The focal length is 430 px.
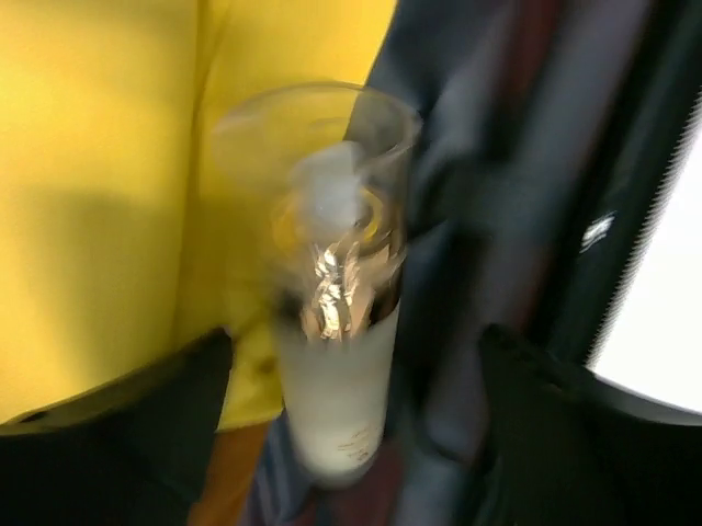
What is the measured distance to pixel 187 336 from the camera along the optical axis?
0.448 feet

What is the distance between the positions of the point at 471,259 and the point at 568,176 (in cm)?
4.4

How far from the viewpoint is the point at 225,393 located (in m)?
0.138

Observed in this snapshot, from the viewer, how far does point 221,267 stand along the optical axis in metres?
0.134

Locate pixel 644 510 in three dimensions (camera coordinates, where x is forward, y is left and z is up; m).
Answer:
(0.064, -0.043, -0.036)

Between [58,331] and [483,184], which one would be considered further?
[483,184]

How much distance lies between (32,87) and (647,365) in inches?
11.30

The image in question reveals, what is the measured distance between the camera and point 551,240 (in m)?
0.155

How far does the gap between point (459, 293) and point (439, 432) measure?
58mm

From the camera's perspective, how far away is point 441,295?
0.178 meters

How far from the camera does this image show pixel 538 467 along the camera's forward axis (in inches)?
3.83

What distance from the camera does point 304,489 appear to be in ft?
0.845

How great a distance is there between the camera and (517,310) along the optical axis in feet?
0.529

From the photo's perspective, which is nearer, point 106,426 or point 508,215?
point 106,426

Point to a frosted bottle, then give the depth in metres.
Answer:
[333, 373], 0.132 metres

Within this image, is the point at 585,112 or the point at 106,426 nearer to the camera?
the point at 106,426

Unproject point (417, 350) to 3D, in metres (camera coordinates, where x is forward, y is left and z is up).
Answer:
(0.188, -0.027, -0.037)

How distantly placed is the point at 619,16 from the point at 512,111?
1.61 inches
